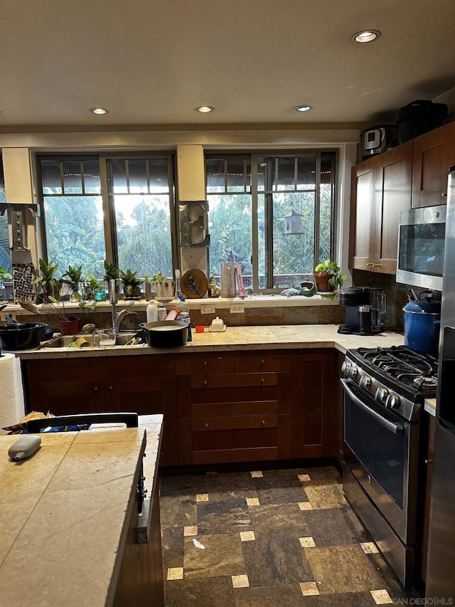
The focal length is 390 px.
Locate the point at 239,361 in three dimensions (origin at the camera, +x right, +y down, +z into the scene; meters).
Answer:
(0.08, 0.38, 2.62)

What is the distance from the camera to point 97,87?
2248 millimetres

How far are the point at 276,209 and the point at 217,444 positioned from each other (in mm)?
1919

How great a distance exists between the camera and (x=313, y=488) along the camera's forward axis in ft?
8.26

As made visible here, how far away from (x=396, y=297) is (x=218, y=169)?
1.76 metres

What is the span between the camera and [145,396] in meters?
2.61

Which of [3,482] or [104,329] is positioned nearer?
[3,482]

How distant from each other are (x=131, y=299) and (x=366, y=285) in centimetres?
194

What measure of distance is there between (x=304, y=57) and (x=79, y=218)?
212 cm

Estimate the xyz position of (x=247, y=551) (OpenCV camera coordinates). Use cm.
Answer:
(10, 126, 199)

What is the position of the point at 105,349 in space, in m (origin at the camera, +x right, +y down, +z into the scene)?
(-0.79, 0.30, 2.55)

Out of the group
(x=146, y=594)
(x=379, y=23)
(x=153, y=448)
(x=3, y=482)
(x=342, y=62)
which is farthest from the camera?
(x=342, y=62)

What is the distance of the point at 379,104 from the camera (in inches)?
105

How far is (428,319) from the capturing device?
2127 millimetres

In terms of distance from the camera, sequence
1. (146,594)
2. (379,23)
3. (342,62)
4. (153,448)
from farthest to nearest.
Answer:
(342,62) > (379,23) > (153,448) > (146,594)

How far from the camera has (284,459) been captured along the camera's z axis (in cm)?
271

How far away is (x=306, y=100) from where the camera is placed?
2557mm

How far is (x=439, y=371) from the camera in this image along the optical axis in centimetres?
146

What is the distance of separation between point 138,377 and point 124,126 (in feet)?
6.21

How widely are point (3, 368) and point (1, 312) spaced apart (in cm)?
192

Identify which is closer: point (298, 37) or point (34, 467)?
point (34, 467)

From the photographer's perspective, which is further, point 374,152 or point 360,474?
point 374,152

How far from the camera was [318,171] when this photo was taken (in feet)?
10.8
